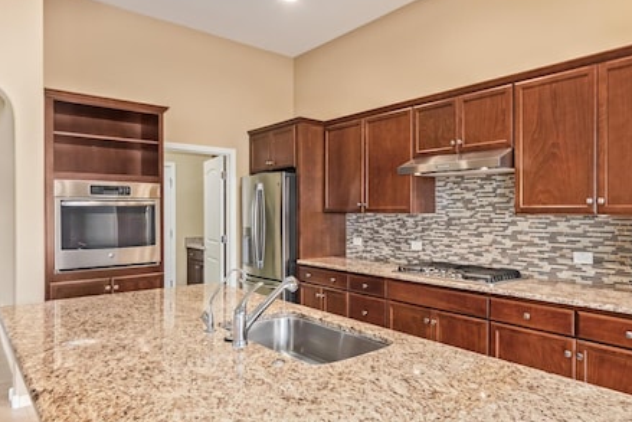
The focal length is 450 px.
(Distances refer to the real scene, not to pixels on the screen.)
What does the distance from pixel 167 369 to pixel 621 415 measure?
1.26 meters

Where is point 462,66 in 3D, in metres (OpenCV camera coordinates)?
(1.24, -1.21, 3.67)

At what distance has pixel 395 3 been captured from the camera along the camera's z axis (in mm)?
4104

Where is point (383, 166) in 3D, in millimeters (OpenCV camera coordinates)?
(602, -391, 3898)

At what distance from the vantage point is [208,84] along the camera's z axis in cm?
494

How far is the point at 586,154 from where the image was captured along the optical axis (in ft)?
8.24

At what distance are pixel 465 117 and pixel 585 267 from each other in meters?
1.31

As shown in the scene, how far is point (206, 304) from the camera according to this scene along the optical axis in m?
2.40

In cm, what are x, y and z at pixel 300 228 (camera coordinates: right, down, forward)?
(-14, 17, 443)

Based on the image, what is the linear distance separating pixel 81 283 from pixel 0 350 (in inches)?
65.8

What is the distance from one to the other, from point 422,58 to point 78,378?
363cm

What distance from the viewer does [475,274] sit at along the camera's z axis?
2987 millimetres

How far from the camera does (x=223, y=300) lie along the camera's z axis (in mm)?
2486

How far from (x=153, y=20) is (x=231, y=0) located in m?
0.93

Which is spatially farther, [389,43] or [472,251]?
[389,43]

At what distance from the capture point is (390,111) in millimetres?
3815

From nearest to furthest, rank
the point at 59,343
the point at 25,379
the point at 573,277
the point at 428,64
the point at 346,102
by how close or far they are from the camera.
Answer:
the point at 25,379 < the point at 59,343 < the point at 573,277 < the point at 428,64 < the point at 346,102

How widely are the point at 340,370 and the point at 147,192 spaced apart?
10.6 ft

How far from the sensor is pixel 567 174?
260 centimetres

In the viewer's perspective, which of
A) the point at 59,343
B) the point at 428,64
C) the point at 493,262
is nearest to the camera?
the point at 59,343

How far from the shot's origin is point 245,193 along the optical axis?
496 centimetres

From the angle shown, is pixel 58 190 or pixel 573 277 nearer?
pixel 573 277

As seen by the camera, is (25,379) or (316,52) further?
(316,52)
